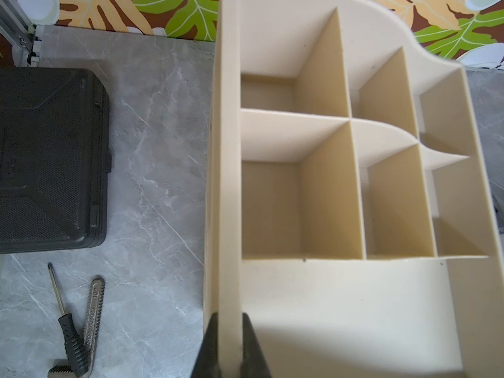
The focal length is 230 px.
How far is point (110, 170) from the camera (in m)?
0.349
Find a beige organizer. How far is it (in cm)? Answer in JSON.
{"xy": [351, 303], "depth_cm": 14.6}
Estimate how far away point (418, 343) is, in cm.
14.7
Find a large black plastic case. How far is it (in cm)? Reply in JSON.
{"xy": [22, 198], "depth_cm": 27.4}
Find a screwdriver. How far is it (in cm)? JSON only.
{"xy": [75, 350], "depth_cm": 29.0}
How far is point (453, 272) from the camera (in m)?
0.150
